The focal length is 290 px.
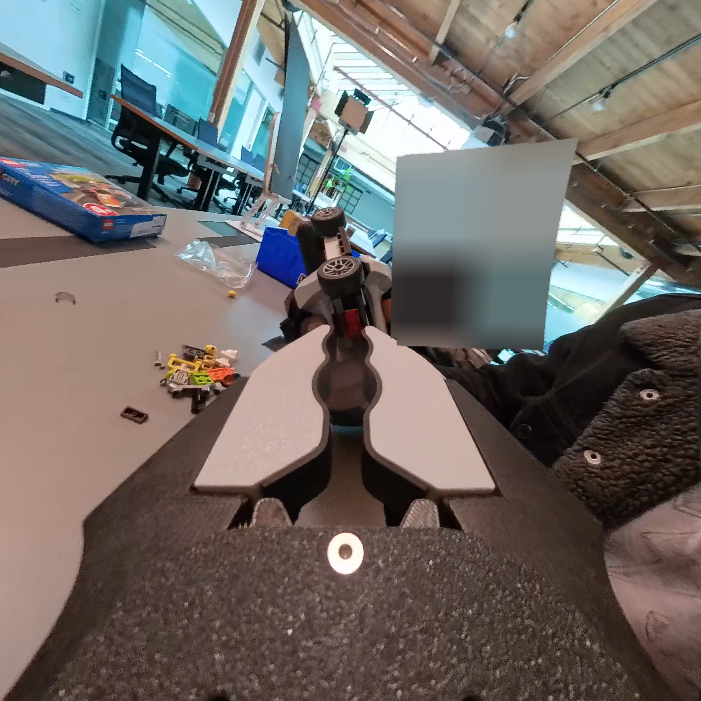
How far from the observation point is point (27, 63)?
1299 millimetres

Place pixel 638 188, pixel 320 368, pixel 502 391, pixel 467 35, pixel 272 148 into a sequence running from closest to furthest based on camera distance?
pixel 320 368 → pixel 502 391 → pixel 272 148 → pixel 467 35 → pixel 638 188

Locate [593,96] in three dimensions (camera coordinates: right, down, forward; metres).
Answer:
(2.789, -2.911, 3.376)

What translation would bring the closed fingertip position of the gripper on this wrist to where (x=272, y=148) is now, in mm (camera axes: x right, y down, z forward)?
(-236, -610, 757)

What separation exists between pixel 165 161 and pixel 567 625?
3892 millimetres

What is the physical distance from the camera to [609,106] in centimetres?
341.2

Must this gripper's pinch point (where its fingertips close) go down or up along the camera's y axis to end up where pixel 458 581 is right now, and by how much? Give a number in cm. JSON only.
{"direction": "down", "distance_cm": 4.6}

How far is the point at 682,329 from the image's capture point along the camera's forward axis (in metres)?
0.267

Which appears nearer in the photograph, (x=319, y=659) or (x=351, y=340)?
(x=319, y=659)

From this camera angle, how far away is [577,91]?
11.369 feet

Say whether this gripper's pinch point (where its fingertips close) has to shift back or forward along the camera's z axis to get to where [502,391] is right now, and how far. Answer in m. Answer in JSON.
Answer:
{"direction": "forward", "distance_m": 0.255}

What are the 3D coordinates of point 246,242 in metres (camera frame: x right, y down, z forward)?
(-0.324, -0.334, 0.914)

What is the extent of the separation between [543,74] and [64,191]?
476.4cm

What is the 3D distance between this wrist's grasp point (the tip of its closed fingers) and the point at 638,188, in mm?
6523

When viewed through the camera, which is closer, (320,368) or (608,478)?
(320,368)

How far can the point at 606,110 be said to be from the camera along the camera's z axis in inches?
136.89

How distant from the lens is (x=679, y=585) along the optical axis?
0.635ft

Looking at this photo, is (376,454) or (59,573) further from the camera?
(59,573)

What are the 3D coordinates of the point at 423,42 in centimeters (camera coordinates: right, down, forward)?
(99.2, -417.5, 398.7)

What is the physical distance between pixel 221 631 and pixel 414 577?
2.9 cm

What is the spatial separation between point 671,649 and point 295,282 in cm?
75.1

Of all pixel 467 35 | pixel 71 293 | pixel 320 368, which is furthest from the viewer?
pixel 467 35

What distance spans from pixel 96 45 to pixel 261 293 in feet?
22.099

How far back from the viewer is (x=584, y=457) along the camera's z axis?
25.8 cm

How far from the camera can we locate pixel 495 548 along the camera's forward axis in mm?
54

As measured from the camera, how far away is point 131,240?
482mm

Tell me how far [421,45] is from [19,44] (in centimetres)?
500.3
